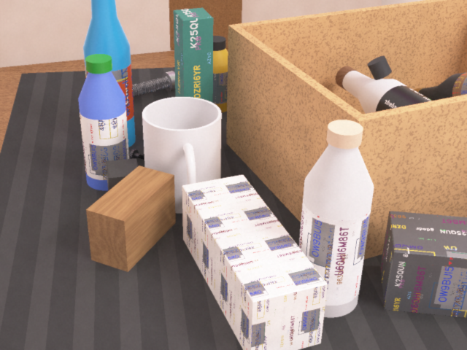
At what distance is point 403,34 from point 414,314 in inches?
18.58

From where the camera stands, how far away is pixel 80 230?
782mm

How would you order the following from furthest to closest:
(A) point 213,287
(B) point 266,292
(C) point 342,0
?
1. (C) point 342,0
2. (A) point 213,287
3. (B) point 266,292

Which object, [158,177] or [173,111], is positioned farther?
[173,111]

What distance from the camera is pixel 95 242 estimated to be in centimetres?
71.9

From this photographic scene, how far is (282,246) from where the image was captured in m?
0.644

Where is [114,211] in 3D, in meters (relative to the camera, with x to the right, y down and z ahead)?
(-0.120, 0.037, 0.702)

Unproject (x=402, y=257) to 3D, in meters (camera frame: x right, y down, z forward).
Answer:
(0.156, 0.077, 0.643)

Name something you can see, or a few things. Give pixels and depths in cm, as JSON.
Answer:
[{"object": "mug", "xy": [183, 144], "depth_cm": 76.9}, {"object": "cap", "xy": [379, 68], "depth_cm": 86.4}]

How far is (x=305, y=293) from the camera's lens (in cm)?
59.5

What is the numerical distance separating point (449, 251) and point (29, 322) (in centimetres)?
39.7

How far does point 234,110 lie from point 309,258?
328mm

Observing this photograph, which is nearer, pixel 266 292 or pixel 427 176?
pixel 266 292

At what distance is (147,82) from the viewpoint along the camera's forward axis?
108.7 centimetres

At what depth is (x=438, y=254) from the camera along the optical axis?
2.094 feet

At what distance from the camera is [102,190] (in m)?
0.855

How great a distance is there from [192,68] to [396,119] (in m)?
0.291

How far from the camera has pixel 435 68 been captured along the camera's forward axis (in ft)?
3.450
